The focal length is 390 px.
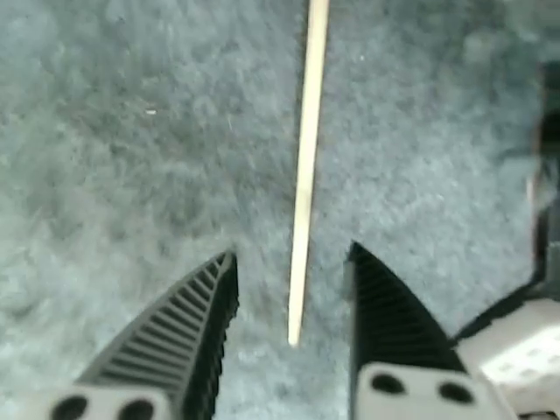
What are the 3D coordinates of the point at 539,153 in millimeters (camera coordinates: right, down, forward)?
(88, -20, 134)

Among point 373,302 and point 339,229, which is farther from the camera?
point 339,229

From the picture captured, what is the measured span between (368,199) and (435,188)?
0.077 feet

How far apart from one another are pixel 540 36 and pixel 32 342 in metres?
0.232

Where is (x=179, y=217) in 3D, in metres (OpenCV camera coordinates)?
(-0.038, 0.002, 0.152)

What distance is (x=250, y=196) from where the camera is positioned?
147 millimetres

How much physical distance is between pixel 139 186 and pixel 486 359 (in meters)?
0.149

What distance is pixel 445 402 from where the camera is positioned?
0.072 meters

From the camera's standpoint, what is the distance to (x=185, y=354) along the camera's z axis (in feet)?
0.289

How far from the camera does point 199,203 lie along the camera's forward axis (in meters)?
0.149

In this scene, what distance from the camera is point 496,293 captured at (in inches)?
6.22

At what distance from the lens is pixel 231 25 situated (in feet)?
0.406

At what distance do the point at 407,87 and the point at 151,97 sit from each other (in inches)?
3.33

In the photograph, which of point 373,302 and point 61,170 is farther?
point 61,170

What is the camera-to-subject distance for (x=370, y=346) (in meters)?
0.089

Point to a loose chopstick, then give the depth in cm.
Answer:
(306,157), 13.8 cm

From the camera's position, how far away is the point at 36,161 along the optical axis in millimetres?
146
